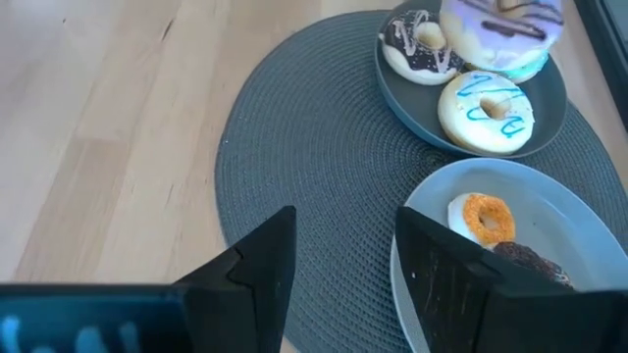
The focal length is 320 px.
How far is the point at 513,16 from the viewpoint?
27.5 centimetres

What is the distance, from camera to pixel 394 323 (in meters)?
0.223

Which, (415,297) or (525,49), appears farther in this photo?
(525,49)

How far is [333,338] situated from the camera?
8.37 inches

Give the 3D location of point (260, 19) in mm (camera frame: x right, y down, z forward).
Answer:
(-54, -158, 321)

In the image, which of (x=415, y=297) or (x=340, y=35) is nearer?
(x=415, y=297)

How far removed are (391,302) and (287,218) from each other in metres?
0.166

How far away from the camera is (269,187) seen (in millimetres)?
250

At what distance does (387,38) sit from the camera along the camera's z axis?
0.296 meters

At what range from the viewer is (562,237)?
0.860 ft

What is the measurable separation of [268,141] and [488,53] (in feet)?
0.652

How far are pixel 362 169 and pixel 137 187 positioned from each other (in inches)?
6.89

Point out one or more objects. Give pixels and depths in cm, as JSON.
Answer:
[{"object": "dark plate", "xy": [422, 112], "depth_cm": 29.1}, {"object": "light grey plate", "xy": [580, 212], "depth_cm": 26.0}, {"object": "chocolate donut", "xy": [417, 44], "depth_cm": 28.9}, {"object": "tiny orange donut", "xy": [488, 218], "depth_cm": 24.0}]

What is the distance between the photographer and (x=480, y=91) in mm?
278

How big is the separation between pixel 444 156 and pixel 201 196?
0.208 m

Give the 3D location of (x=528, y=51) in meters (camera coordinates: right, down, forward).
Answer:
(0.184, -0.106, 0.270)

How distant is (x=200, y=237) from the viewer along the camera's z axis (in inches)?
8.96

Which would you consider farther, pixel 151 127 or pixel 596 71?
pixel 596 71
